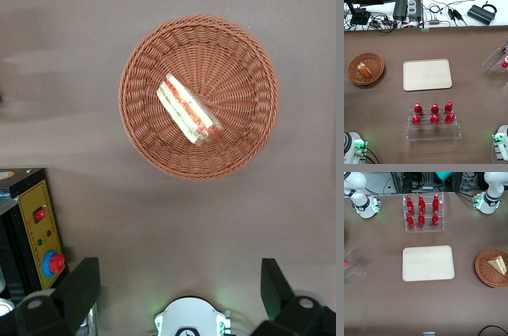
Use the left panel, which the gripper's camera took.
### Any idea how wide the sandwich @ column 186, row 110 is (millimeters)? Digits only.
54

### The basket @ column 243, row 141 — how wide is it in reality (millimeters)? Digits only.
289

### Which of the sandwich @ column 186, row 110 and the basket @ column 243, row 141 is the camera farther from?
basket

